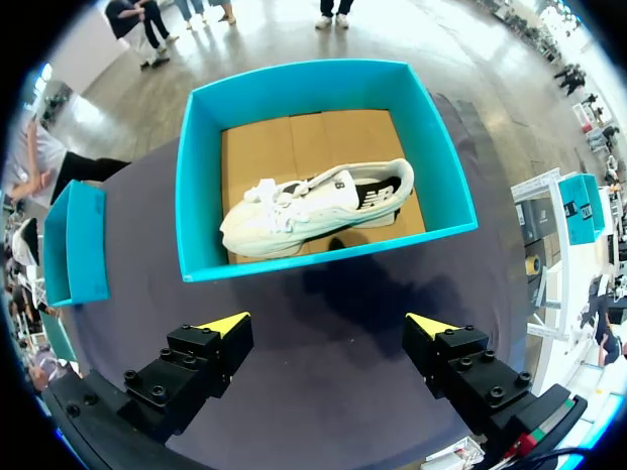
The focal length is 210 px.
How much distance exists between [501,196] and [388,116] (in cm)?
33.8

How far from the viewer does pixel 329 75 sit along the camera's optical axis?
0.909ft

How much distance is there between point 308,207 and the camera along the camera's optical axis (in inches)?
10.12

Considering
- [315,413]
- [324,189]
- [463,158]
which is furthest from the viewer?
[463,158]

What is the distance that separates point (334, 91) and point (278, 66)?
118 mm

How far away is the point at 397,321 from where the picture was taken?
335 mm

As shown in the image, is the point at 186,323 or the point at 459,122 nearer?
the point at 186,323

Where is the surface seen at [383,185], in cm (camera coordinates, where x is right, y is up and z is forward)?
(10.6, 7.8, 30.9)

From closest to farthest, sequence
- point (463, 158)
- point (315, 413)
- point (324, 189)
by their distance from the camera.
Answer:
1. point (324, 189)
2. point (315, 413)
3. point (463, 158)

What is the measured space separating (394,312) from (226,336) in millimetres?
325

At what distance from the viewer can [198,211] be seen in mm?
272

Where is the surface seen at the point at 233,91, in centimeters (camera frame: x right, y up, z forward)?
(-13.7, 23.8, 27.6)

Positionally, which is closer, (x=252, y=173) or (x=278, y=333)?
(x=278, y=333)

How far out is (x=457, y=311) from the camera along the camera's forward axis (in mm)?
332

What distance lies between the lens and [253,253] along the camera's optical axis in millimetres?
301

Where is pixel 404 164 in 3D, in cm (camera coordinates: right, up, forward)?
(11.2, 8.9, 23.9)

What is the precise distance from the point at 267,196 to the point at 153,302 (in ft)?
1.159

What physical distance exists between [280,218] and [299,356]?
244mm

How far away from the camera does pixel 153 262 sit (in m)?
0.355

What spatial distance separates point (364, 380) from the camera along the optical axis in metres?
0.321

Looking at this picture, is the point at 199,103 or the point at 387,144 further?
the point at 387,144

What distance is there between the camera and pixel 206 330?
79 mm

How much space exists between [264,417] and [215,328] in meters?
0.405
